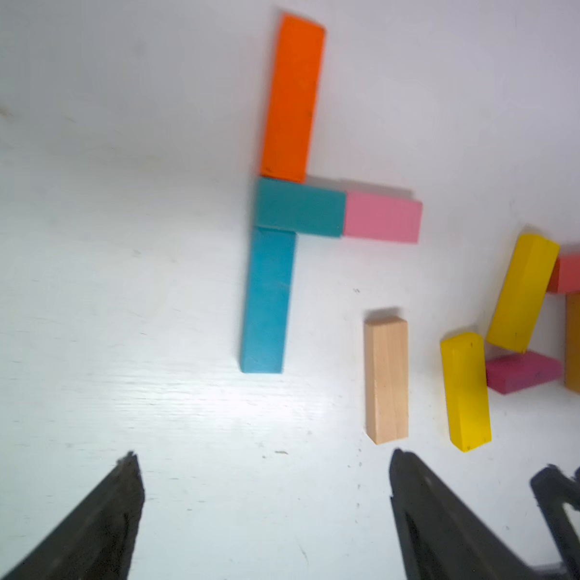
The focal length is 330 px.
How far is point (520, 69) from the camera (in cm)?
25.4
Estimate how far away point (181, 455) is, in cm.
22.6
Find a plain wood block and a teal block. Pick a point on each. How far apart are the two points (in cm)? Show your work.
Plain wood block: pixel (385, 333), depth ≈ 23.6 cm
Teal block: pixel (298, 208), depth ≈ 21.0 cm
Difference in the image plane ≈ 10.2 cm
Depth difference = 23.6 - 21.0 = 2.6 cm
Straight-line distance = √(difference in the image plane² + depth difference²) = √(10.2² + 2.6²) = 10.5 cm
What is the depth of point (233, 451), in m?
0.235
